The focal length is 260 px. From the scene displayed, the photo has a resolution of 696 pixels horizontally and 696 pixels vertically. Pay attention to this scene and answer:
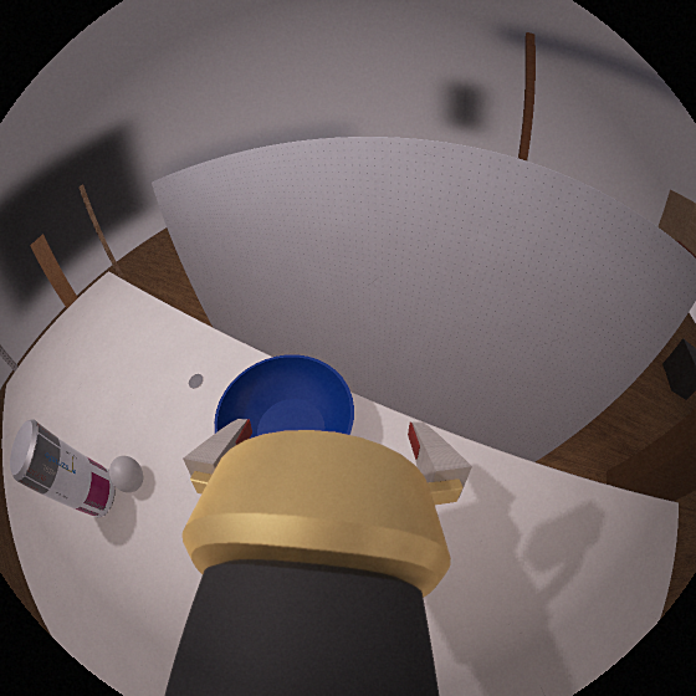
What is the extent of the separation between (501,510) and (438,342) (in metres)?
0.41

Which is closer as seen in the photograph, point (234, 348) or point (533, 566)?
point (533, 566)

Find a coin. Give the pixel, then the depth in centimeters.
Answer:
[195,380], 27.4 centimeters

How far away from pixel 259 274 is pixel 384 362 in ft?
1.43

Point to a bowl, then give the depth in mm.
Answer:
[287,397], 252 mm

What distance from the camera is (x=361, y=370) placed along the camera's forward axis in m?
0.78

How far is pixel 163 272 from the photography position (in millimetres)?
2121

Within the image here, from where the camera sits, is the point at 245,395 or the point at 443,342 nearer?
the point at 245,395

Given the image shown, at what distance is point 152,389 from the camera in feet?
0.88

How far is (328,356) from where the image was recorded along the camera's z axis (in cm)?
81.0

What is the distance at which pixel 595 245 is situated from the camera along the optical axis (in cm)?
23.3

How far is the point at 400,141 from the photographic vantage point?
0.958 ft

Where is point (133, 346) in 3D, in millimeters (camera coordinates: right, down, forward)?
(-360, -3, 328)

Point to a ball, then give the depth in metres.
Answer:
(126, 474), 0.162 metres

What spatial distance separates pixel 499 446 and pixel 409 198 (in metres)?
0.76

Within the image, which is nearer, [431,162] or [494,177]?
[494,177]

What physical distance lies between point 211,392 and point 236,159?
0.51 m

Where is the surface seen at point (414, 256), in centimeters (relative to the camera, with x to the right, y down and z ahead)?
(11.9, -16.4, 43.1)

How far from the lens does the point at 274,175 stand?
434 mm

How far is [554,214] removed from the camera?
9.79 inches
